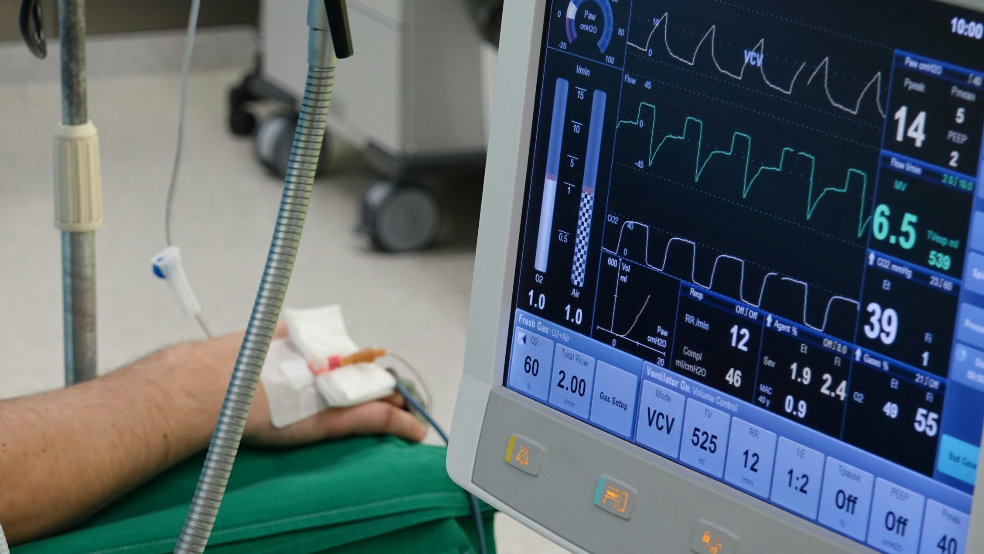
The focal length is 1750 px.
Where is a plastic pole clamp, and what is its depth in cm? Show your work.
Location: (77, 177)
Edge pixels: (76, 125), (78, 232)
Apparent size = √((78 - 76)² + (232 - 125)²) = 107 px
Real size ≈ 9.0 cm
Depth = focal length · real size / apparent size = 1750 · 9.0 / 107 = 147.2 cm
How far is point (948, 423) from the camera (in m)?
0.917
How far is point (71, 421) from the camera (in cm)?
144.3
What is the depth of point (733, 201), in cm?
98.2
